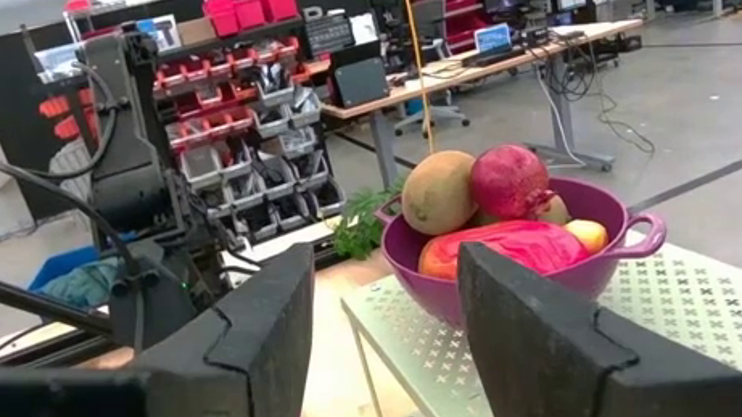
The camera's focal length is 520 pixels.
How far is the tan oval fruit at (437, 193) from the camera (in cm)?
35.7
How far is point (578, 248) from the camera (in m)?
0.284
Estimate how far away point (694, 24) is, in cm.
561.7
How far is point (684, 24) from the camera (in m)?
5.728
